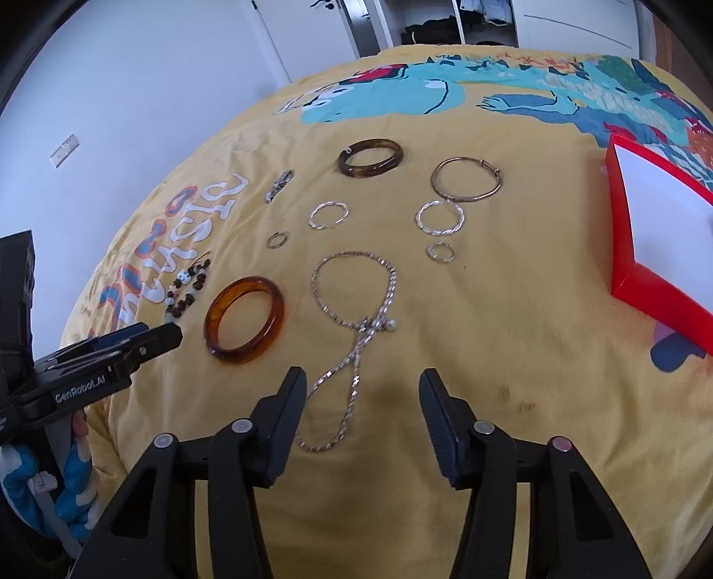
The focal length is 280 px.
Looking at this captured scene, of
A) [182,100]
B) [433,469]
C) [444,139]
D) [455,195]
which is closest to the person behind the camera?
[433,469]

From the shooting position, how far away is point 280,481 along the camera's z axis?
0.426 ft

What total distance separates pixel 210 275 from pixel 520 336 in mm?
274

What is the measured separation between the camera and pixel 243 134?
1.663 feet

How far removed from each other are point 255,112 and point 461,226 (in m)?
0.816

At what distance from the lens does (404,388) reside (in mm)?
145

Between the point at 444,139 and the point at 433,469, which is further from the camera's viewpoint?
the point at 444,139

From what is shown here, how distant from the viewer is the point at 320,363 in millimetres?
167

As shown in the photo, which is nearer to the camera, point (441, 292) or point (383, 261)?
point (441, 292)

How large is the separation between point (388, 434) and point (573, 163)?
307 millimetres

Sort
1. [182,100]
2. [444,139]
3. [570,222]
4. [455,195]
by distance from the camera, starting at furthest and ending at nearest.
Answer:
[182,100] → [444,139] → [455,195] → [570,222]

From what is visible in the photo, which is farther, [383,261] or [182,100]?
[182,100]

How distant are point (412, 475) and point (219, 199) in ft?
1.319

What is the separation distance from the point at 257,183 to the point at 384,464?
1.197 feet

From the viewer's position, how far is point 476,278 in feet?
0.556

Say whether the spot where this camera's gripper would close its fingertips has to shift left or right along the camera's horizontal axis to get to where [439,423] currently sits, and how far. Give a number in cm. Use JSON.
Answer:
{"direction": "right", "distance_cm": 2.3}

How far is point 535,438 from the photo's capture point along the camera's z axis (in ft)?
0.354

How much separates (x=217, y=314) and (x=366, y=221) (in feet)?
0.497

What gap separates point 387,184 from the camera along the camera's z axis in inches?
9.87

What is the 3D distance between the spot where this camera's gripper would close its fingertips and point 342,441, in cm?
4.1

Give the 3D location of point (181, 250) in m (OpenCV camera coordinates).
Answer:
(-0.233, -0.069, 0.293)

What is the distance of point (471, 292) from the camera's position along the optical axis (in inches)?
6.50

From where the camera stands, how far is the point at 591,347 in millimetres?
119

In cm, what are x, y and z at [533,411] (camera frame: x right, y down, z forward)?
(8.9, 5.6, 11.5)

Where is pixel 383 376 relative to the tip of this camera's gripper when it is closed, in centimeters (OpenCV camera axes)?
(1.0, 0.4, 2.3)

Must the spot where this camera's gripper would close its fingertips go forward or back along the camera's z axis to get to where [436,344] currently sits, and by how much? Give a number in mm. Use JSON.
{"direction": "forward", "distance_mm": 24}

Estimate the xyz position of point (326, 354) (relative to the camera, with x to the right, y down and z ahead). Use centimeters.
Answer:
(-2.2, 3.2, 16.9)
